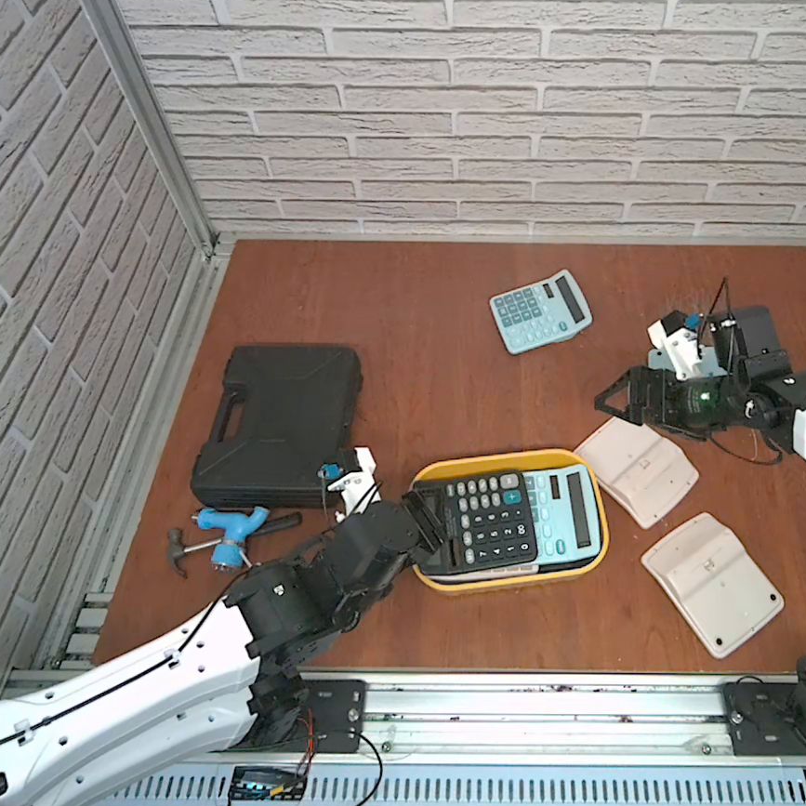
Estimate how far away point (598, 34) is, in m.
0.96
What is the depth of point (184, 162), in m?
1.13
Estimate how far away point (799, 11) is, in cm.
94.1
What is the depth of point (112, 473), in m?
0.98
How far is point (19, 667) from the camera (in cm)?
79.7
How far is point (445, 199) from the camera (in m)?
1.21
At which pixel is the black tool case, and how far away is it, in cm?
(285, 411), 94.5 cm
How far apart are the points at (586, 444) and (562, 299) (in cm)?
25.7
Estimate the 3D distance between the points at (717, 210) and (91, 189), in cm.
100.0
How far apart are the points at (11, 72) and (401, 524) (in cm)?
66.8
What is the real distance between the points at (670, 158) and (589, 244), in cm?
20.9
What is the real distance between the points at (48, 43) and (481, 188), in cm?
64.3
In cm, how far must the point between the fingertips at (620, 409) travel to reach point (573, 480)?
11.1
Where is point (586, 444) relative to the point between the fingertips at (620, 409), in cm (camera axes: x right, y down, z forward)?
-3.0, 6.7, 10.5
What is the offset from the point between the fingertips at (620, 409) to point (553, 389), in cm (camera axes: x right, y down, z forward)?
-7.0, -0.4, 17.7
